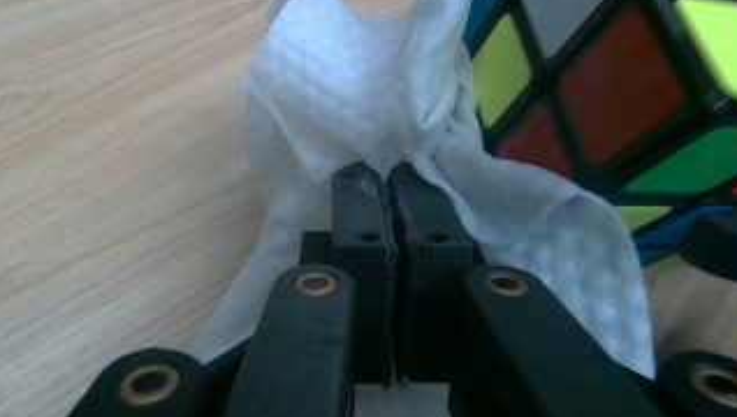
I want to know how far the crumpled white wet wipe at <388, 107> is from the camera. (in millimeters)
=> Estimated at 105 millimeters.
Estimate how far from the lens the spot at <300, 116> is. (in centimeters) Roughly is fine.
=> About 11 centimeters from the camera.
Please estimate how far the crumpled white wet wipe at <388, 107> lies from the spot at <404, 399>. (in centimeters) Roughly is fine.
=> The distance is about 6 centimeters.
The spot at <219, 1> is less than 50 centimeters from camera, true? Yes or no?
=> Yes
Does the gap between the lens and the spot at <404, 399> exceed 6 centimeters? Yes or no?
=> Yes
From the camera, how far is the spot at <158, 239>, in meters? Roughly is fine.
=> It's roughly 0.15 meters from the lens.
